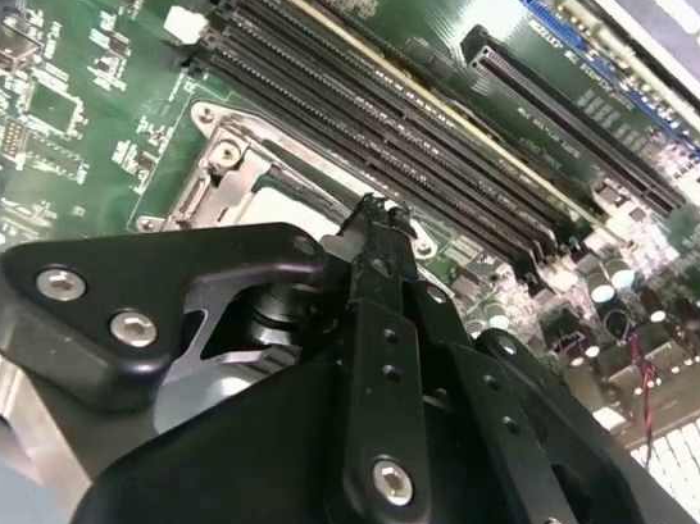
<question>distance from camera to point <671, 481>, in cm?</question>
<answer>Approx. 19.3 centimetres.</answer>
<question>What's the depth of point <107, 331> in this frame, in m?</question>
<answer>Approx. 0.068 metres.</answer>
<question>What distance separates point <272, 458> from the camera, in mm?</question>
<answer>Approx. 66 millimetres.</answer>
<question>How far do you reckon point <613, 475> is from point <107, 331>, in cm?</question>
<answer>Approx. 8.5 centimetres.</answer>
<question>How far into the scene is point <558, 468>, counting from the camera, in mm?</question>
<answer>Approx. 95 millimetres.</answer>
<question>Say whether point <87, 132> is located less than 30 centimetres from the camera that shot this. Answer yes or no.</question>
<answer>Yes.</answer>
